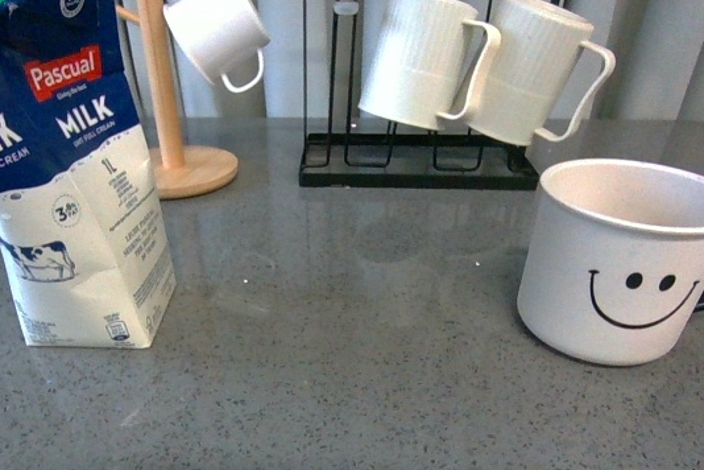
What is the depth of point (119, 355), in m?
0.29
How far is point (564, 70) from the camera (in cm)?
41.5
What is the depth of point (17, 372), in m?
0.28
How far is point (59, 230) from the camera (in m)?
0.24
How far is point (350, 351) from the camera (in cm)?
29.6
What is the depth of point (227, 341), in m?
0.31
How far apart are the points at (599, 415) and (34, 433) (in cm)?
27.6
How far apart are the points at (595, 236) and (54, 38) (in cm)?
27.0
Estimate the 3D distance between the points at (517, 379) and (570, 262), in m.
0.07
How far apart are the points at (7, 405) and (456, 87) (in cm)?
41.9
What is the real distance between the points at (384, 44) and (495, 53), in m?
0.09
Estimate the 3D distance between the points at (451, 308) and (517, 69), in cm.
21.4
